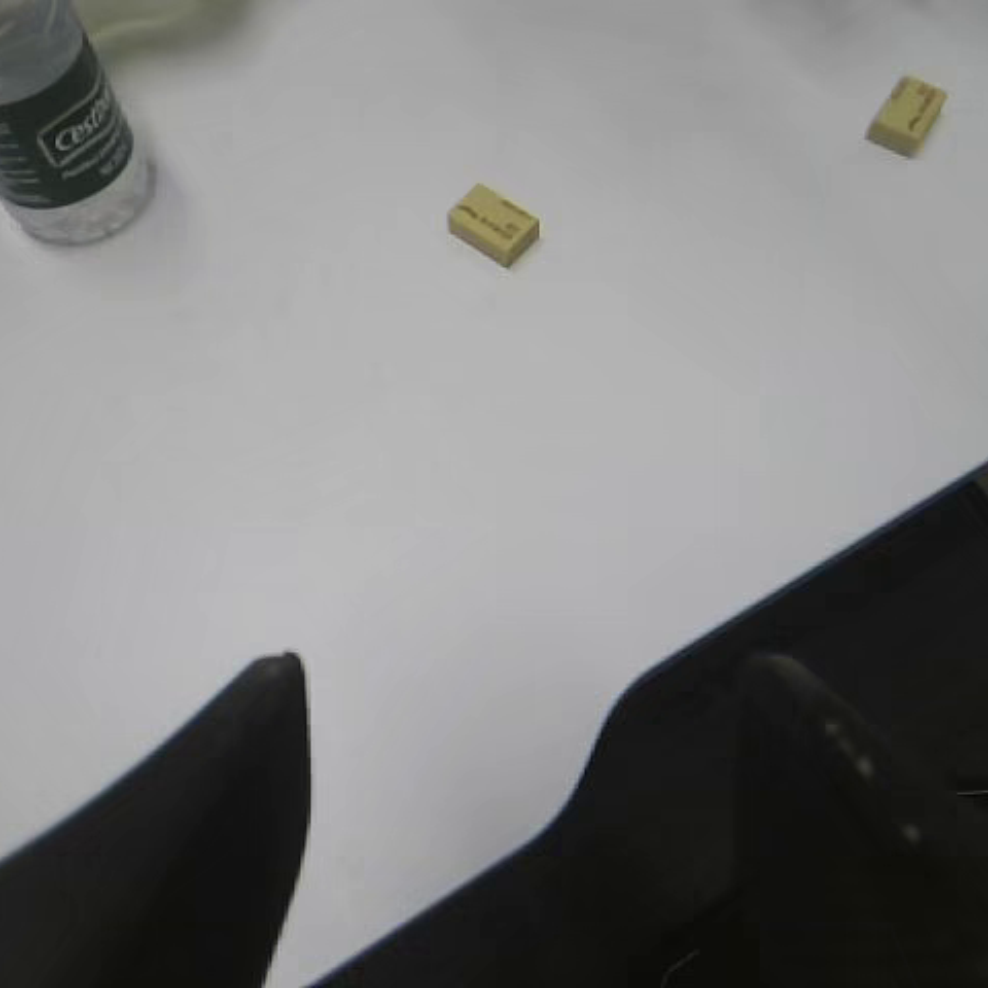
sensor-to-small yellow eraser block at x=488, y=221 distance (cm): 40.1
in-hand camera vertical offset from the tool axis to the small yellow eraser block at x=488, y=221 (cm; positive means up): +1.9
